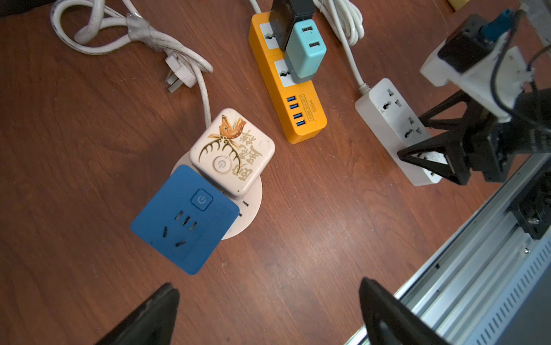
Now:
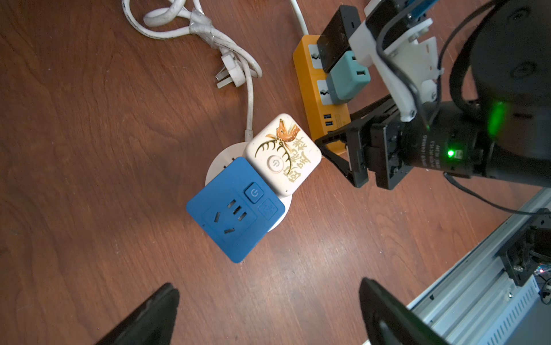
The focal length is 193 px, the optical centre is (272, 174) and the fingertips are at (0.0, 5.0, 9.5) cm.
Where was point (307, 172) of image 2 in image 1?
[259, 167]
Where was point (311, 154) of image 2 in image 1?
[261, 146]
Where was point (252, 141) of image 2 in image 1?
[195, 145]
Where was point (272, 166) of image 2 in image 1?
[218, 168]
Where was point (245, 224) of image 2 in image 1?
[196, 233]
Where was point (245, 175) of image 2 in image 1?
[190, 183]
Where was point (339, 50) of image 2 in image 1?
[288, 23]
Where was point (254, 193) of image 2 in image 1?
[201, 200]
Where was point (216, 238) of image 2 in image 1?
[167, 253]
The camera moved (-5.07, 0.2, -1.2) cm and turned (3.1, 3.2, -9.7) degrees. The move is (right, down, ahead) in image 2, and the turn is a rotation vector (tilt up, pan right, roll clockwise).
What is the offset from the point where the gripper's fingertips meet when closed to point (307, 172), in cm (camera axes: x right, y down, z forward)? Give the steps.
In image 1: (259, 167)
Lens distortion: small
Corrected for the turn = (259, 167) rotated by (-3.1, -3.2, 9.7) degrees = (249, 174)
Disparity in x = 249 - 307 = -58 px
Pixels from centre = 249 - 272 = -23 px
Depth = (focal length * move right - pixels from centre * move ahead) / disparity = (193 * (-5.07) - (-23) * (-1.2)) / (-58) = (-978.51 - 27.6) / (-58) = -1006.11 / (-58) = 17.3 cm
Right of the camera = (x - centre x) * depth / focal length = (307 - 272) * 17.3 / 193 = 3.1 cm
Down from the camera = (y - centre y) * depth / focal length = (172 - 174) * 17.3 / 193 = -0.2 cm
From the fingertips = (right, down, depth) - fingertips = (3.1, -0.2, 17.3) - (0.0, 5.0, 9.5) = (3.1, -5.2, 7.8) cm
If I closed now, would that point be between the fingertips? no
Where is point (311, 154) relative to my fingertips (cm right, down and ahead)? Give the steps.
In image 1: (261, 146)
Lens distortion: small
Corrected for the turn = (261, 146) rotated by (-3.1, -3.2, 9.7) degrees = (254, 154)
Disparity in x = 254 - 311 = -57 px
Pixels from centre = 254 - 272 = -18 px
Depth = (focal length * move right - pixels from centre * move ahead) / disparity = (193 * (-5.07) - (-18) * (-1.2)) / (-57) = (-978.51 - 21.6) / (-57) = -1000.11 / (-57) = 17.5 cm
Right of the camera = (x - centre x) * depth / focal length = (311 - 272) * 17.5 / 193 = 3.5 cm
Down from the camera = (y - centre y) * depth / focal length = (154 - 174) * 17.5 / 193 = -1.8 cm
From the fingertips = (right, down, depth) - fingertips = (3.5, -1.8, 17.5) - (0.0, 5.0, 9.5) = (3.5, -6.8, 8.0) cm
If I closed now, would that point be between the fingertips? no
